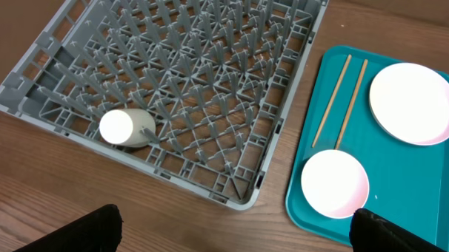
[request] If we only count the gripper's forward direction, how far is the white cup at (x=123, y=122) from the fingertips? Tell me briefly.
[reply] 289 mm along the approach axis.
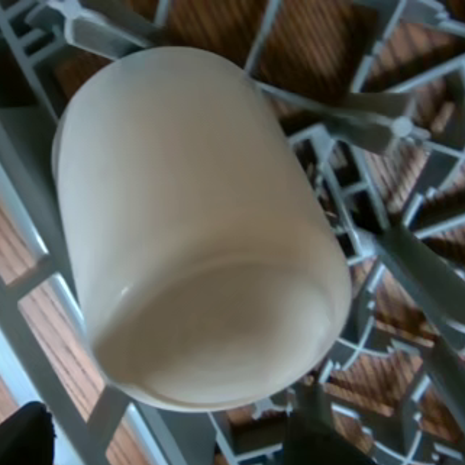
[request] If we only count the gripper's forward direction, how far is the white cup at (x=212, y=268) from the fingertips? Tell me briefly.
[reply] 14 mm along the approach axis.
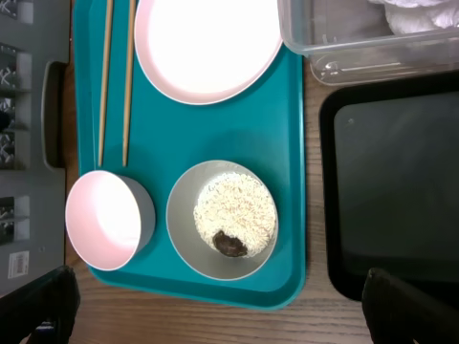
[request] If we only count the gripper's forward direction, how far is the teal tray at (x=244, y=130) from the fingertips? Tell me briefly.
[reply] 256 mm along the approach axis.
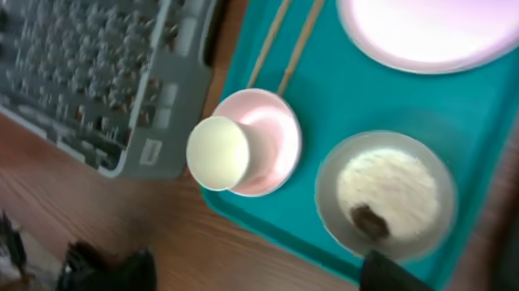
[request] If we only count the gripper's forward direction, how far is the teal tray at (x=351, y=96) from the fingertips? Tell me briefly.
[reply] 271 mm along the approach axis.
